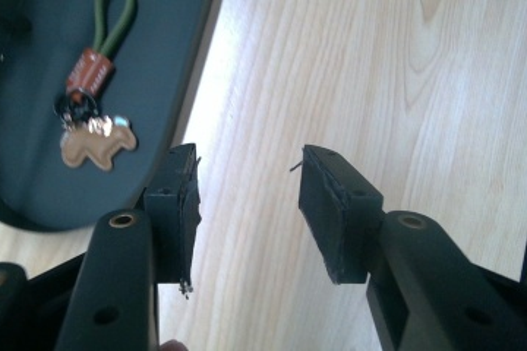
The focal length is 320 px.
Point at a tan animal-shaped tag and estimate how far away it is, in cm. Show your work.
Position in the image: (94, 139)
Endpoints: (62, 143), (136, 143)
Size in the image = 136 − 62 = 74 px
Real size ≈ 5.8 cm
Depth = focal length × real size / size in the image = 320 × 5.8 / 74 = 25.1 cm
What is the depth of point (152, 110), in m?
0.244
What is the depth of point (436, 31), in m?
0.244
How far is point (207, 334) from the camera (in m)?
0.228
